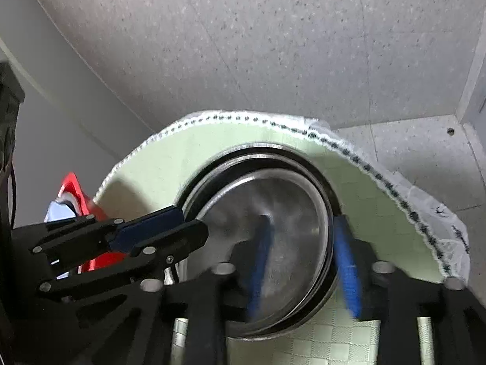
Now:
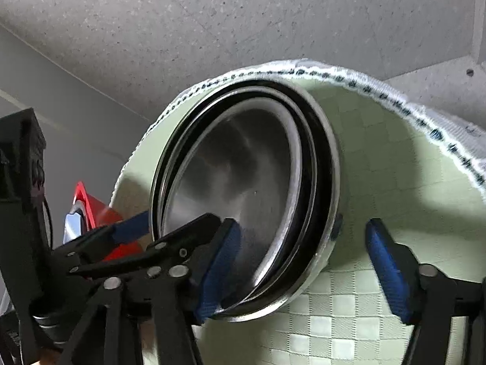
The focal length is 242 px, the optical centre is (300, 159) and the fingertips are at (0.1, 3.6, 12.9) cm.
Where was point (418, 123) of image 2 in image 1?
[402, 205]
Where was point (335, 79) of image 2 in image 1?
[342, 151]
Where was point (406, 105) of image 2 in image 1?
[395, 188]
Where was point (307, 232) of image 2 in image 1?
[320, 286]
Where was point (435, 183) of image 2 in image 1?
[406, 252]
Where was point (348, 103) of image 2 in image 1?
[349, 176]
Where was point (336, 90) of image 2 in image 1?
[341, 161]
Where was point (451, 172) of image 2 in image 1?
[420, 246]
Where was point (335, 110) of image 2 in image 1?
[337, 179]
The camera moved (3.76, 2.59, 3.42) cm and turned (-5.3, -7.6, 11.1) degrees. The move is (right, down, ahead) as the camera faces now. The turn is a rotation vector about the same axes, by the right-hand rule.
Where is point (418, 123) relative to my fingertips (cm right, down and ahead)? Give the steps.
Same point in image 1: (402, 205)
Lens distortion: too large to triangulate
Depth ~ 15.0 cm
Right of the camera ~ 8.1 cm
Down from the camera ~ -2.5 cm
From the fingertips = (right, down, depth) - fingertips = (8.1, -2.5, 15.0) - (0.1, 3.6, 12.9) = (8.0, -6.1, 2.1) cm
Would closing now pinch that exact spot? no
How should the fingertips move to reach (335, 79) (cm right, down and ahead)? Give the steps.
Same point in image 1: (342, 151)
Lens distortion: small
Without the rotation = (342, 151) rotated by (5.3, 7.6, -11.1) degrees = (372, 116)
Disparity in x = 372 - 335 = 37 px
Pixels from centre = 372 - 300 = 72 px
Depth = (focal length * move right - pixels from centre * move ahead) / disparity = (242 * 3.76 - 72 * 3.42) / 37 = (909.92 - 246.24) / 37 = 663.68 / 37 = 17.9 cm
Right of the camera ~ 2.7 cm
Down from the camera ~ -6.2 cm
From the fingertips = (right, down, depth) - fingertips = (2.7, -6.2, 17.9) - (0.1, 3.6, 12.9) = (2.6, -9.8, 5.0) cm
Would closing now pinch that exact spot? no
